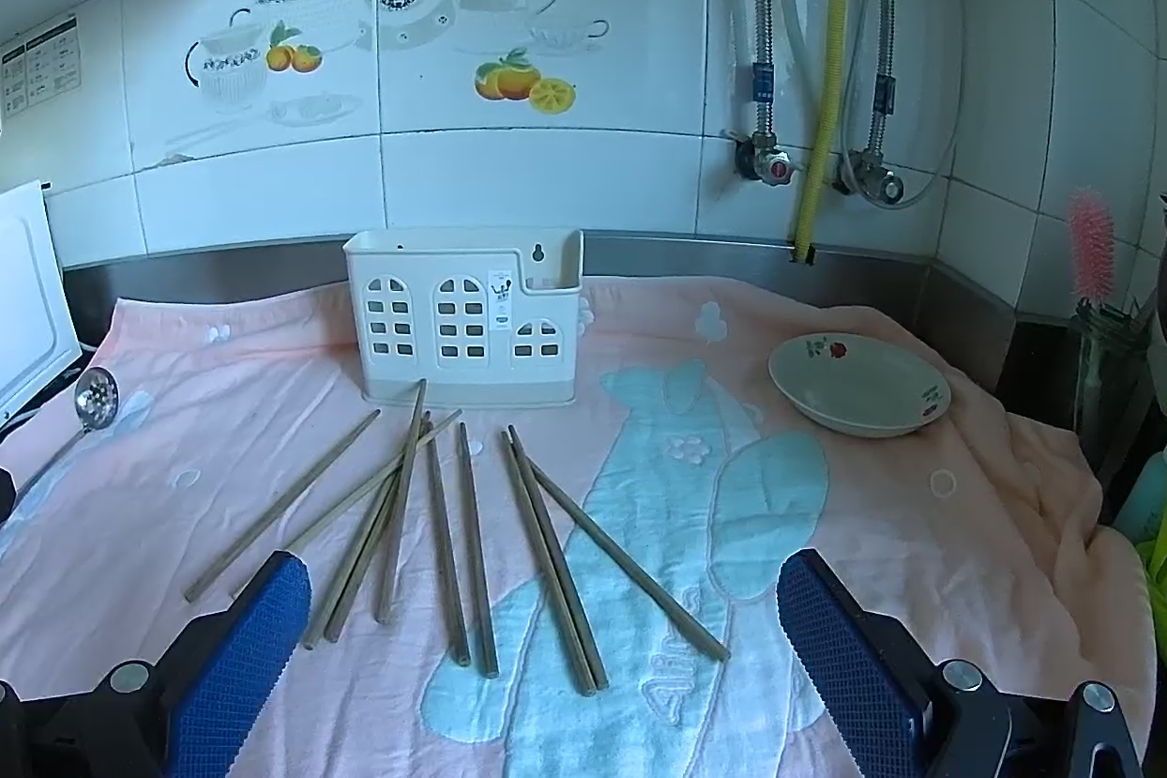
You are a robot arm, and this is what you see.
to get centred horizontally in the frame, the small ceramic dish at pixel 856,385 needs to go left.
Left/right direction to push the small ceramic dish at pixel 856,385 to the white utensil holder at pixel 475,312: left.
